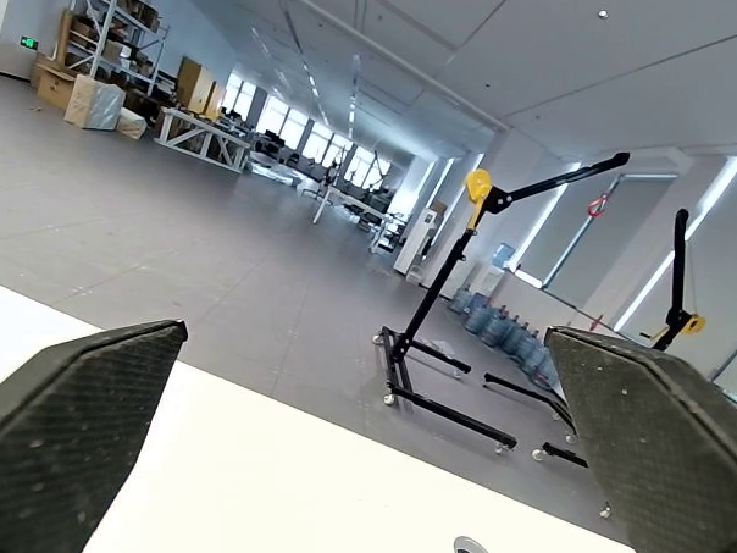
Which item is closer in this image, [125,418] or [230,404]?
[125,418]

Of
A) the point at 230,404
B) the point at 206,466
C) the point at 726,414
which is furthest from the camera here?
the point at 230,404

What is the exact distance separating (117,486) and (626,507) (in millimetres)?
96

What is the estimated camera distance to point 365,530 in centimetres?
36.0

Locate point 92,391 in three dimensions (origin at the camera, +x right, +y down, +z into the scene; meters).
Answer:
(-0.048, 0.020, 0.064)

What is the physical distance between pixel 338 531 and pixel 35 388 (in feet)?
1.22

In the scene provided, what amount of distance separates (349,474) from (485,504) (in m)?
0.21

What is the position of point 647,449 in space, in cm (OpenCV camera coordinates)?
(4.7, 2.9, 6.0)

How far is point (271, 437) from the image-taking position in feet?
1.36

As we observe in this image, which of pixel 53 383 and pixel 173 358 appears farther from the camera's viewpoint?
pixel 173 358

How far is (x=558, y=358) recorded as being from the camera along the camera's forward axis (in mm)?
90

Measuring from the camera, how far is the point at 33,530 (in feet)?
0.16

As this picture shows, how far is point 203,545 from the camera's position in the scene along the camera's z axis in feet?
0.92

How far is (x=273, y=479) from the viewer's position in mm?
366

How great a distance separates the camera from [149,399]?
0.08 metres

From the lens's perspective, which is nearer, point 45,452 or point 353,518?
point 45,452

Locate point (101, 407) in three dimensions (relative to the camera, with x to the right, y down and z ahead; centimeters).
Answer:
(-4.8, 2.4, 6.7)

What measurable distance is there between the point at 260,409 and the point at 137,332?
40.9 centimetres

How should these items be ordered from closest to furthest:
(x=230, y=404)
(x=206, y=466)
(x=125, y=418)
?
(x=125, y=418), (x=206, y=466), (x=230, y=404)

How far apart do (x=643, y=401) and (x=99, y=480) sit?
0.10 metres

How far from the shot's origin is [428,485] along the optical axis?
1.532ft

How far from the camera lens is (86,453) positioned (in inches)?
2.44

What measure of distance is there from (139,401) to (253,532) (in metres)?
0.30
